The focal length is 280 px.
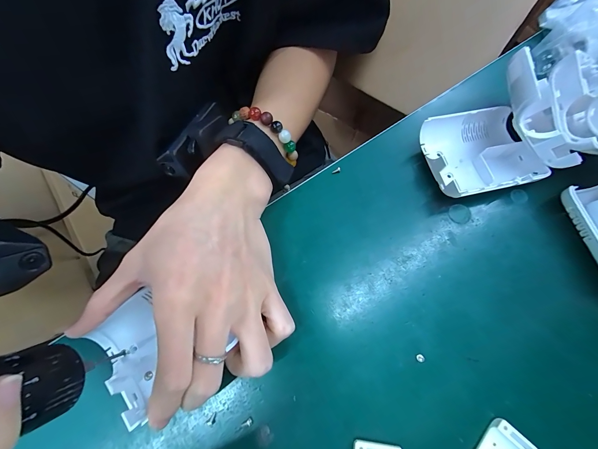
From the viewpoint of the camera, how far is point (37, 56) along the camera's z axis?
0.609ft

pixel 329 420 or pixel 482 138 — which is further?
pixel 482 138

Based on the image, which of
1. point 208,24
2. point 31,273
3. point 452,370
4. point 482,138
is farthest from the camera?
point 482,138

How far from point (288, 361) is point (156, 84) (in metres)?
0.224

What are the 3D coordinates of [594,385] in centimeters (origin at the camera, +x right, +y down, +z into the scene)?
(18.9, 10.3, 18.0)

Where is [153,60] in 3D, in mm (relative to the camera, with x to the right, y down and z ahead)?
(-102, -115, 197)

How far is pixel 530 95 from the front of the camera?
0.607ft

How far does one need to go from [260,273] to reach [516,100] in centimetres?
22.0

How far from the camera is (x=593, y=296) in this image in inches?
7.79

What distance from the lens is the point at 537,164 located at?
0.216m

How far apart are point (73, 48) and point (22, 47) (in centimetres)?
2.8

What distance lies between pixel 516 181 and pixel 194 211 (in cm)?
23.0

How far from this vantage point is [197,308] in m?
0.157

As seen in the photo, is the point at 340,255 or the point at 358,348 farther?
the point at 340,255

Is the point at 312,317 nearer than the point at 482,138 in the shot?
Yes

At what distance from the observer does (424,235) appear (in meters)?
0.219

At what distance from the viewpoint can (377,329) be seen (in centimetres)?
19.8

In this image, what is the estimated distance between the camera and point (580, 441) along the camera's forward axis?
0.557 feet

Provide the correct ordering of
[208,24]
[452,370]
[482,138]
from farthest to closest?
[482,138], [208,24], [452,370]

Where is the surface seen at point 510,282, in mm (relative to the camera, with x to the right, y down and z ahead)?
(154, 42, 205)

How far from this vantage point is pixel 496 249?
212 millimetres

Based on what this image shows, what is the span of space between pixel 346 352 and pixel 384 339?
0.092 ft

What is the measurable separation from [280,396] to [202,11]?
27.0 centimetres
